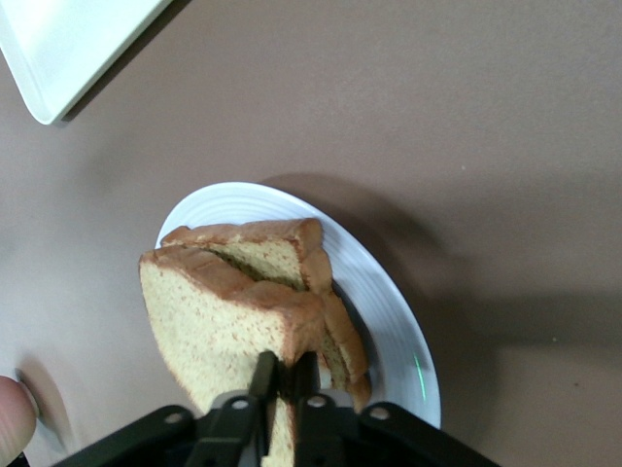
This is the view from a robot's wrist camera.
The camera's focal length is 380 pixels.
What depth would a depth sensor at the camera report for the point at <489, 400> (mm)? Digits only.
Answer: 193
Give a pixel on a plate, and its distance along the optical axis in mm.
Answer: <389, 321>, 176 mm
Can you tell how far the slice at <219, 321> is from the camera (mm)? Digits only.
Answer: 176
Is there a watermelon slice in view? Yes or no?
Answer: no
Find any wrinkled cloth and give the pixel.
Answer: can't see any wrinkled cloth
